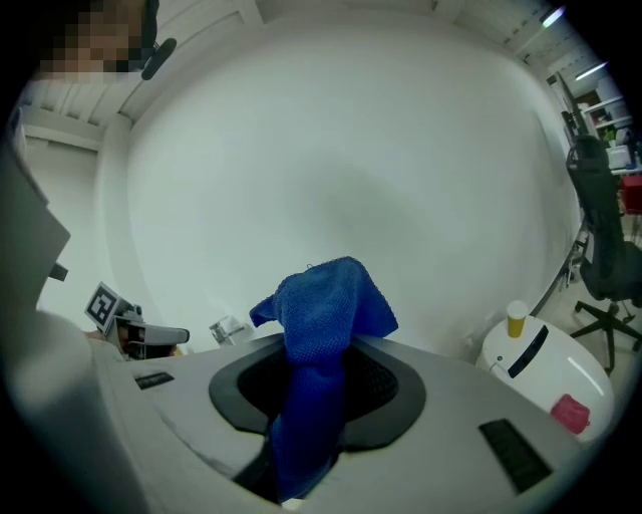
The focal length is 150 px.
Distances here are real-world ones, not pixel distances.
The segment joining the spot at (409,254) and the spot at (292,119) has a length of 865 millimeters.
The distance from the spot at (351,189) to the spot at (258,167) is 448 millimeters.
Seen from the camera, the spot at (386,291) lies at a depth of 644 millimeters.
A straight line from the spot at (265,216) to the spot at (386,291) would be 641 millimeters long.
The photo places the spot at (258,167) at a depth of 630 millimeters.
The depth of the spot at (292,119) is 601 millimeters.
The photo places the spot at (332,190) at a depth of 623 millimeters.
